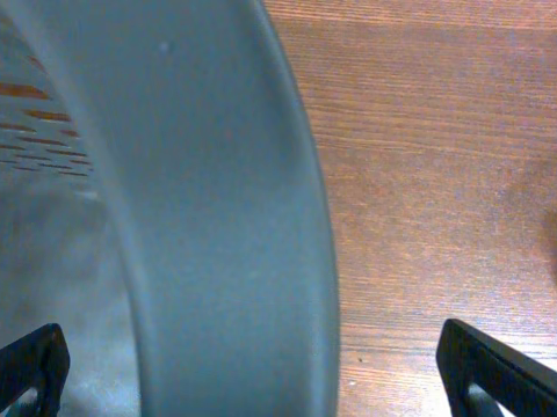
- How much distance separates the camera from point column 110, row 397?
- around 28 cm
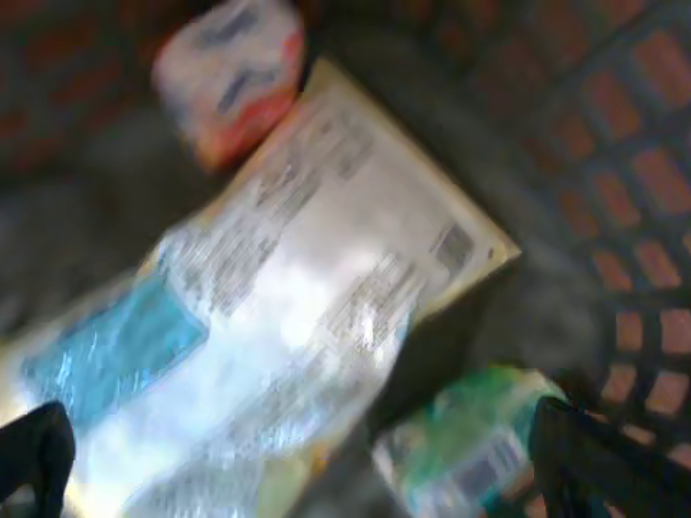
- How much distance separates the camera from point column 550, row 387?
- around 20 cm
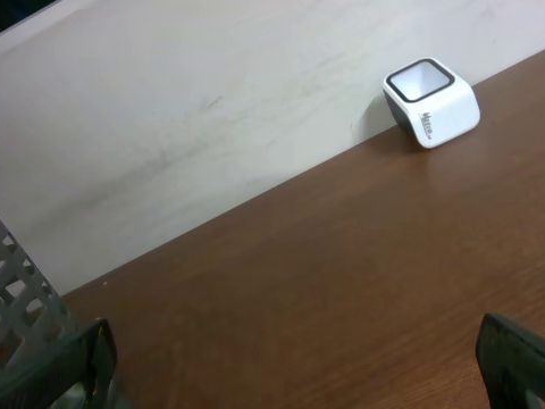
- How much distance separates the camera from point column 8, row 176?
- around 61 cm
